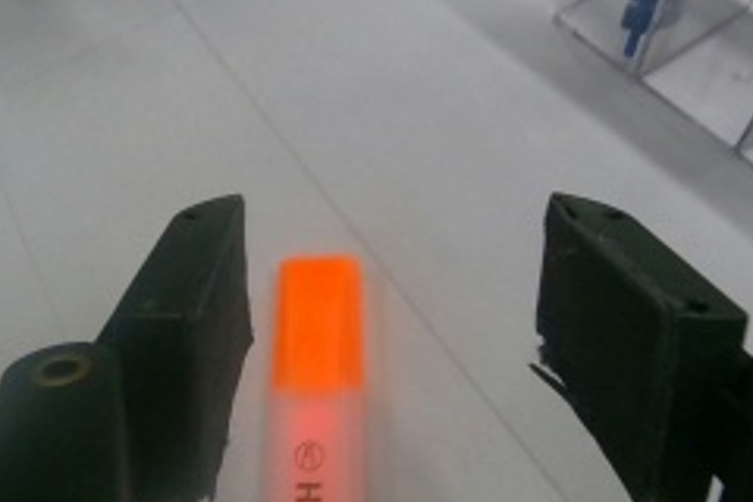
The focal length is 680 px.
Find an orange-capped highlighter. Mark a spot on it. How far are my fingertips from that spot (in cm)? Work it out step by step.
Where the fingertips would meet: pixel (388, 248), depth ≈ 11.2 cm
Orange-capped highlighter: pixel (315, 443), depth ≈ 16.6 cm
Forward = object depth - fingertip depth = 16.6 - 11.2 = 5.4 cm
Right of the fingertips ≈ -1.3 cm
Down from the fingertips ≈ 5.1 cm
Distance = sqrt(forward^2 + right^2 + down^2) = sqrt(5.4^2 + (-1.3)^2 + 5.1^2) = 7.5 cm
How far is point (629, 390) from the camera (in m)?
0.078
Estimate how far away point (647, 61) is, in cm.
22.6
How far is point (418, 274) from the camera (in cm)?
20.5
